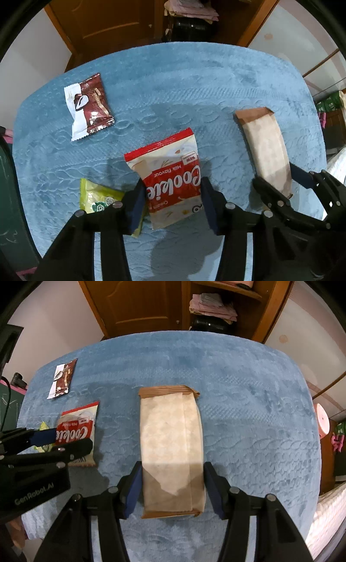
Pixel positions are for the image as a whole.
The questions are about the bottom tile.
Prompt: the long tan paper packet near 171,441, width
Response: Roughly 5.3 cm

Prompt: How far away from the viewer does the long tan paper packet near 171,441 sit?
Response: Roughly 11.1 cm

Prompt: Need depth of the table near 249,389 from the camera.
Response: Roughly 14.2 cm

